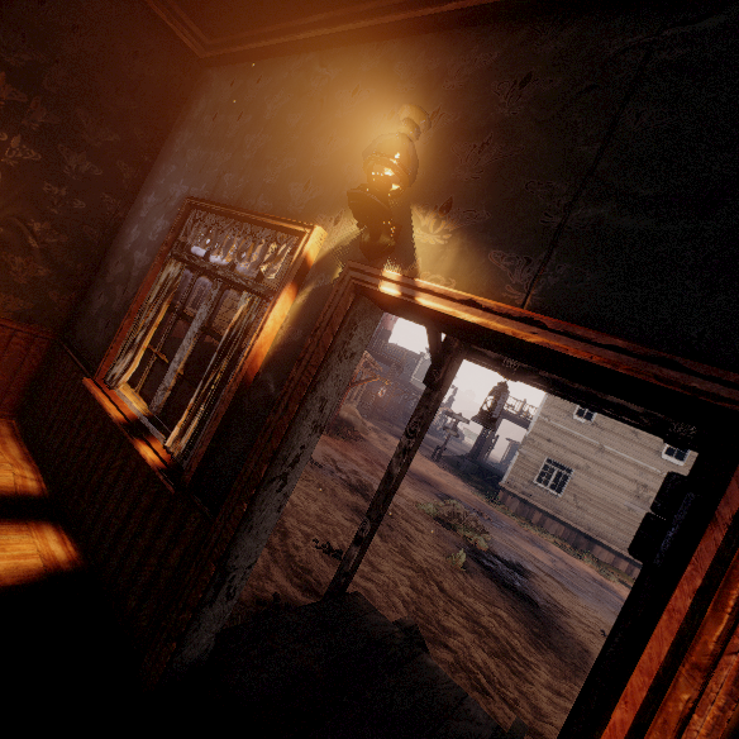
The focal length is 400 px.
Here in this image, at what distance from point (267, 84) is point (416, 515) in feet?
34.5

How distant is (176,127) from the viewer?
3.86 m

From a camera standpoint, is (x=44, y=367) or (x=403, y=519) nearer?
(x=44, y=367)

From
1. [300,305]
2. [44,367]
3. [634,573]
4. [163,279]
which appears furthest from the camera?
[634,573]

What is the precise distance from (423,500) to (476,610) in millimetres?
6189

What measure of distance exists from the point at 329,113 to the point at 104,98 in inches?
89.3

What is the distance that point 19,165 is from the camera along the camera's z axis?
10.6 ft

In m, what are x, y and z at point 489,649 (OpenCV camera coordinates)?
(1.79, 4.20, 6.04)

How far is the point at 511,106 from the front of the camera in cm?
187

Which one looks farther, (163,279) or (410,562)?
(410,562)

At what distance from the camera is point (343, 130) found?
249 cm

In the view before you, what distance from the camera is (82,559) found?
2.55 metres

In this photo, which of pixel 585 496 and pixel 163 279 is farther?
pixel 585 496

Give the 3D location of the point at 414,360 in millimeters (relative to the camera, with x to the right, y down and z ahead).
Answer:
(5405, -1088, 48454)

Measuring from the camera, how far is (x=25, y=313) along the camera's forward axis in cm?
360

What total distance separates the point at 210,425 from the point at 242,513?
54cm

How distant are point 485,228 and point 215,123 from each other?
2.86 meters

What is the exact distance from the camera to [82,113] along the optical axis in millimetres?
3399

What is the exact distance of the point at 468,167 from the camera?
6.25 ft

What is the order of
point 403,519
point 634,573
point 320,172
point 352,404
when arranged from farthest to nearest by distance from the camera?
point 352,404
point 634,573
point 403,519
point 320,172

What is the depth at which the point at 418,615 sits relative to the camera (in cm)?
601

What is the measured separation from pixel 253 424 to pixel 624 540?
71.5ft

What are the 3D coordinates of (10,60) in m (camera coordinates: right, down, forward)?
(-2.64, -2.28, 3.00)
